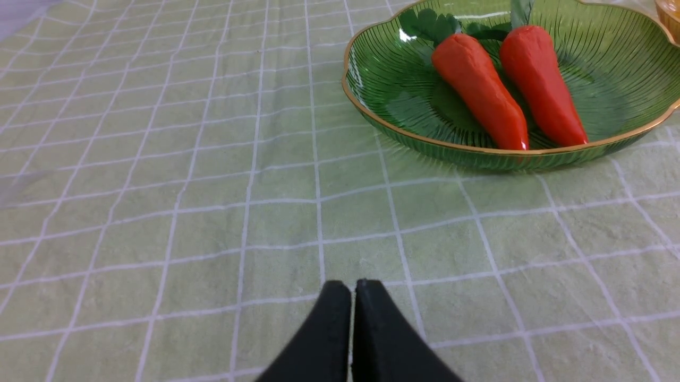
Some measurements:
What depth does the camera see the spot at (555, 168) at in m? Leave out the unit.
0.316
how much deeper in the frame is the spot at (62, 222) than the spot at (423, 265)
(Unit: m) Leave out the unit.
0.061
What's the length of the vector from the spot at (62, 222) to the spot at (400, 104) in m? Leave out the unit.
0.263
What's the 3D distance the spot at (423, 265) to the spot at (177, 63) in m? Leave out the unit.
0.363
